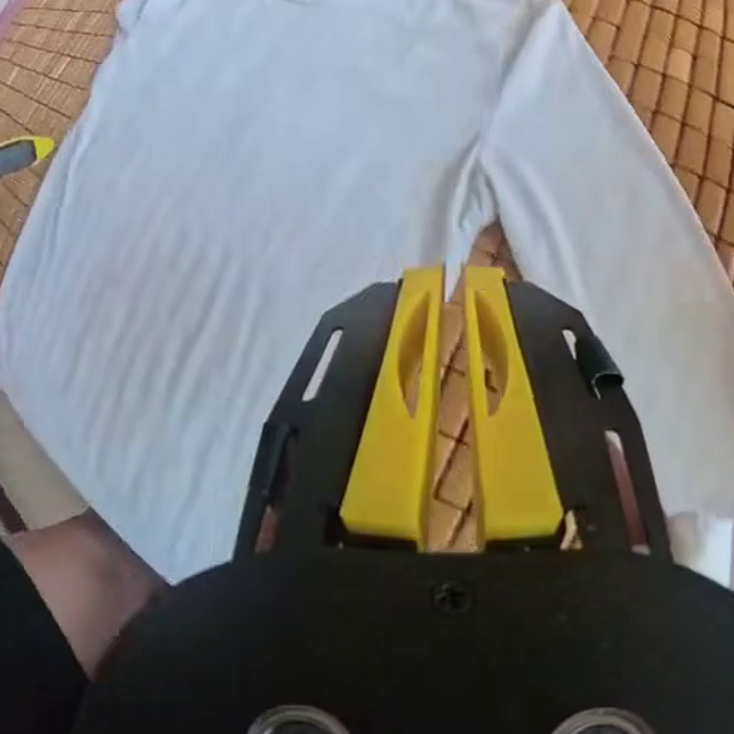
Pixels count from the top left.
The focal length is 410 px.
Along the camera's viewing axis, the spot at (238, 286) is 297 millimetres out.
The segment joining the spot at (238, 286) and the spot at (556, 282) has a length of 220 millimetres.
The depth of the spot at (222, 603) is 55 millimetres.
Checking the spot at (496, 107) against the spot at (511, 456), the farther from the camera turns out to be the spot at (496, 107).
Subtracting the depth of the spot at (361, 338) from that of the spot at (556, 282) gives 141 millimetres.
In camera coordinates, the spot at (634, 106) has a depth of 216 millimetres.
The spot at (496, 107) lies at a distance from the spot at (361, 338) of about 246 millimetres.
